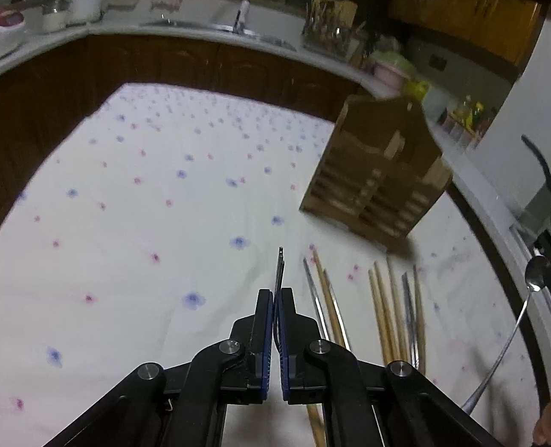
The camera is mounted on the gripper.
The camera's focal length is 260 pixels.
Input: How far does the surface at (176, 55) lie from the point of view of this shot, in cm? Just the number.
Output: 99.3
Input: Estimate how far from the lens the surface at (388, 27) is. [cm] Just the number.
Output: 143.6
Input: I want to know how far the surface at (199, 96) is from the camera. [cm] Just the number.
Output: 49.6
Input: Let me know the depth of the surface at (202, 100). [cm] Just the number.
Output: 48.2
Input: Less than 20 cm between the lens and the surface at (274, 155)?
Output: no
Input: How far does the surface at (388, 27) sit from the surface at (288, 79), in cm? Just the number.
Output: 114.7
